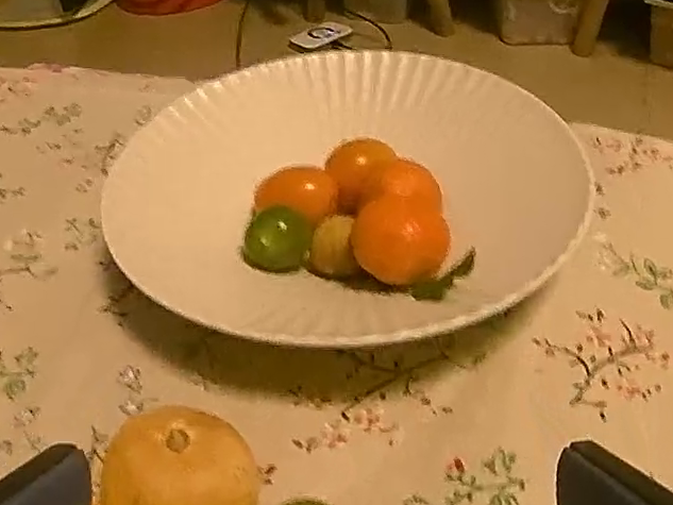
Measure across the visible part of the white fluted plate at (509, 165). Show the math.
Physical span ~ 20.9 cm
Edge pixels: (103, 199), (592, 199)
Span in the image = 592 - 103 = 489 px
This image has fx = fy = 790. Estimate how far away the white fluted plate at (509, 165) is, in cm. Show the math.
Distance = focal length * physical span / span in the image = 790 * 20.9 / 489 = 33.8 cm
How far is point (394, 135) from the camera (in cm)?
39.8
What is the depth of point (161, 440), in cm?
24.1
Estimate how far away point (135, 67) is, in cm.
125.3
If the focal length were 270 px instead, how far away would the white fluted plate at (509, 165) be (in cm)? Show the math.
Distance = focal length * physical span / span in the image = 270 * 20.9 / 489 = 11.5 cm
